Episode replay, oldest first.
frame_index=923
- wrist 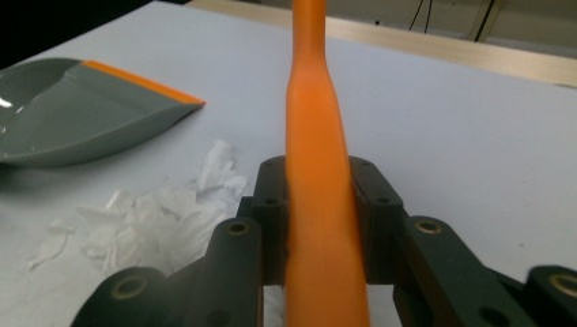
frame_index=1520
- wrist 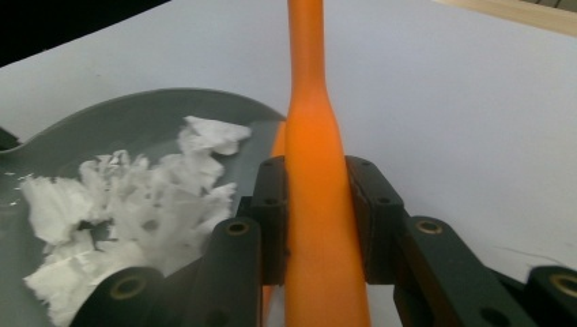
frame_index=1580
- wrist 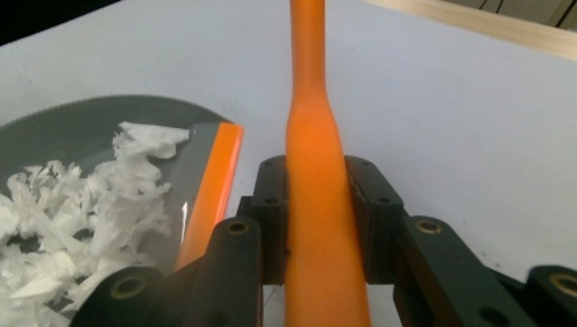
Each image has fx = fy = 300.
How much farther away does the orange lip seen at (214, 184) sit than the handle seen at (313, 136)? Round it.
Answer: The orange lip seen at (214, 184) is 5 cm farther back.
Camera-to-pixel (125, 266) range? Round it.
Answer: I'd estimate 16 cm.
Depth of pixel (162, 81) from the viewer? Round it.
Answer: The camera is 26 cm from pixel (162, 81).
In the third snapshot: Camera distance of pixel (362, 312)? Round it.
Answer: I'd estimate 7 cm.
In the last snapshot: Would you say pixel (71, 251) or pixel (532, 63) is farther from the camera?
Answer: Pixel (532, 63).
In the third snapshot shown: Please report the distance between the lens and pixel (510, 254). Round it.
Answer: About 15 cm.
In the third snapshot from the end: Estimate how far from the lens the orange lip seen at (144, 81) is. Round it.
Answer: It's 30 cm away.
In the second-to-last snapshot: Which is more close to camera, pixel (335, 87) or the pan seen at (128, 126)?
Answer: Looks like the pan seen at (128, 126).
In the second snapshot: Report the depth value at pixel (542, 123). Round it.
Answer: It's 20 cm away.
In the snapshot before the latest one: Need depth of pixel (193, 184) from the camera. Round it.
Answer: 18 cm from the camera.
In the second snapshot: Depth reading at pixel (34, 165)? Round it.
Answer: Pixel (34, 165) sits about 17 cm away.
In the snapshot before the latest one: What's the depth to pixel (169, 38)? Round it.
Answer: It's about 31 cm away.
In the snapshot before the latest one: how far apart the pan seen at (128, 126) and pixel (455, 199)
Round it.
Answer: They're about 21 cm apart.
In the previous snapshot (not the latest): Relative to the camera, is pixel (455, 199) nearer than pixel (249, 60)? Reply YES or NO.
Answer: YES
